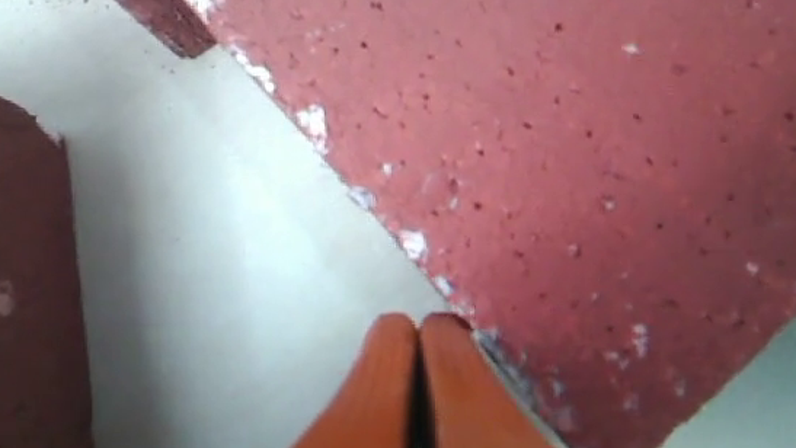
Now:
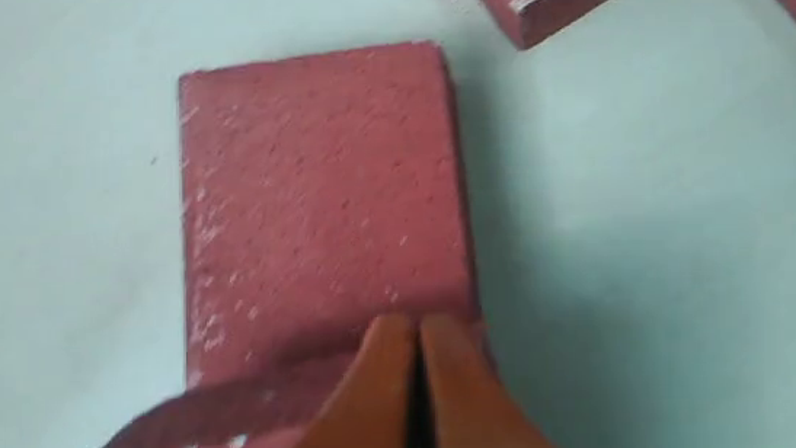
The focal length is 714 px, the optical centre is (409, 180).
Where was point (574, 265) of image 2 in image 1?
out of view
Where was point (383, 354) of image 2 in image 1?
on the gripper
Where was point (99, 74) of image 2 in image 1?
out of view
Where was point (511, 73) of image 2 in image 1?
[173, 106]
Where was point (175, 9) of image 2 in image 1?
out of view
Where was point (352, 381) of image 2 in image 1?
on the gripper
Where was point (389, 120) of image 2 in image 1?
out of view
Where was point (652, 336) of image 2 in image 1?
out of view
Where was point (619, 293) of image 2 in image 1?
out of view
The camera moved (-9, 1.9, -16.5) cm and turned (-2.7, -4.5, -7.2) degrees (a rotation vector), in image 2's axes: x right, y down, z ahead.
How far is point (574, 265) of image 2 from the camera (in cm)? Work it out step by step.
In image 1: out of view, so can't triangulate
Depth ≈ 32.0 cm
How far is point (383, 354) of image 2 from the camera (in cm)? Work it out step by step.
In image 1: it moves with the camera, so can't triangulate
Depth ≈ 9.9 cm
